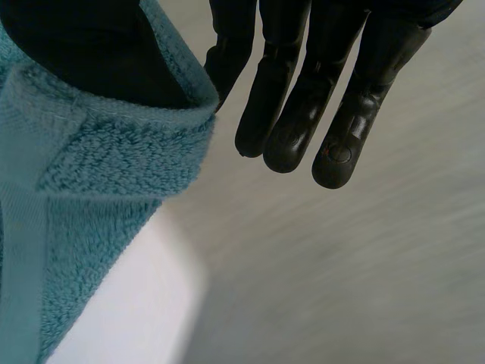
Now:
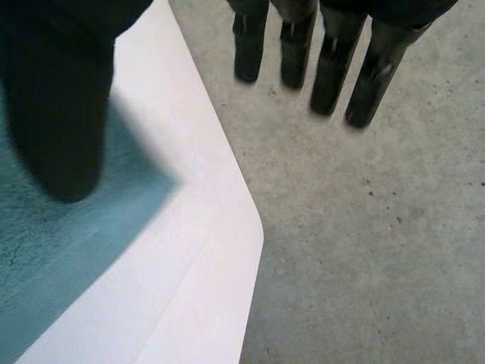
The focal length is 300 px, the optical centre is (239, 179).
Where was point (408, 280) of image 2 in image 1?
[328, 314]
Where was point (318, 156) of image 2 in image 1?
[225, 219]
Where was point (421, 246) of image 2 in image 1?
[332, 283]
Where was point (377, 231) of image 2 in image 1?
[291, 276]
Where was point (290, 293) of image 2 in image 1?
[230, 341]
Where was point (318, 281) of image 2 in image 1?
[252, 327]
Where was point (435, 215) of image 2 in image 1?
[336, 255]
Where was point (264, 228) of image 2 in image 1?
[192, 287]
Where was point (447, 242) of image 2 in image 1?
[352, 276]
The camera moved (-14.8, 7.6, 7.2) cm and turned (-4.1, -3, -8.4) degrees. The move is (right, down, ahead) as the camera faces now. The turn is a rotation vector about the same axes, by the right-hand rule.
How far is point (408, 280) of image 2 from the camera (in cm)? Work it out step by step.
In image 1: (328, 314)
Lens distortion: small
Without the rotation = (328, 314) rotated by (4.1, 3, 8.4) degrees = (323, 303)
Parallax in x = 323 - 408 = -85 px
Pixels from centre = 323 - 239 = 84 px
Depth = (focal length × move right - pixels from centre × move ahead) / parallax = (300 × (-14.8) - 84 × 7.2) / (-85) = (-4440 - 604.8) / (-85) = -5044.8 / (-85) = 59.4 cm
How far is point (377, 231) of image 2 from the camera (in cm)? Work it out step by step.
In image 1: (291, 276)
Lens distortion: small
Without the rotation = (291, 276) rotated by (4.1, 3, 8.4) degrees = (293, 261)
Parallax in x = 293 - 377 = -84 px
Pixels from centre = 293 - 239 = 54 px
Depth = (focal length × move right - pixels from centre × move ahead) / parallax = (300 × (-14.8) - 54 × 7.2) / (-84) = (-4440 - 388.8) / (-84) = -4828.8 / (-84) = 57.5 cm
